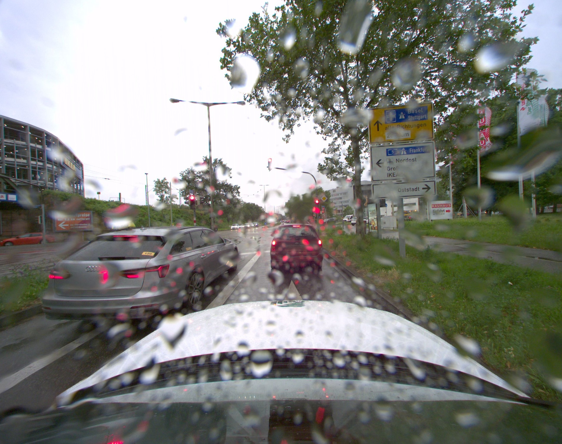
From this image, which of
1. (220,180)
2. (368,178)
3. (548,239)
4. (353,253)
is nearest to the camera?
(368,178)

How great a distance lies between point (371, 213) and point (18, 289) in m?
8.40

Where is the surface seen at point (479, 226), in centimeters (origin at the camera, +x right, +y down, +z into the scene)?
(1287, 39, 1390)

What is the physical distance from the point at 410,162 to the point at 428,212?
19.9 metres

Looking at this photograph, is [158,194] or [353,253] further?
[158,194]

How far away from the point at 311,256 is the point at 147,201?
37687 millimetres

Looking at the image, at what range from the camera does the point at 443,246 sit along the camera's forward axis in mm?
6368

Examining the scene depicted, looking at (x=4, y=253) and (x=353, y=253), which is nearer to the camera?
(x=353, y=253)

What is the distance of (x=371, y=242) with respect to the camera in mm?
9496

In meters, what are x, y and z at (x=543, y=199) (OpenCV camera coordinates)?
(10.04, -0.80, 8.17)

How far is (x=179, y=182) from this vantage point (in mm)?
62068

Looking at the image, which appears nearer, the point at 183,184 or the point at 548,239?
the point at 548,239

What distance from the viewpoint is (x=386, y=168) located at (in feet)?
22.1

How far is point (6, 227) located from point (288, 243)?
39.9 metres

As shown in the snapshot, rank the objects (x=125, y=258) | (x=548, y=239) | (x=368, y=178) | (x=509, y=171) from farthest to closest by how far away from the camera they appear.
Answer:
1. (x=509, y=171)
2. (x=548, y=239)
3. (x=368, y=178)
4. (x=125, y=258)

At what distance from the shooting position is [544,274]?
4.64m

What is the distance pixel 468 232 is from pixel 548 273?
10.3 meters

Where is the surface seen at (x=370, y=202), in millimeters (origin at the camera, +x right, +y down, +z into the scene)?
(2828, -601, 6986)

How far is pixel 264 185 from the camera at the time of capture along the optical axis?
5110 cm

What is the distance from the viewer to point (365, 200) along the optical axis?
23.2 ft

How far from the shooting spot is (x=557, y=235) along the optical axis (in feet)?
32.3

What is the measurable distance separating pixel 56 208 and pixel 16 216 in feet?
12.1

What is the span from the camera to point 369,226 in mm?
7044
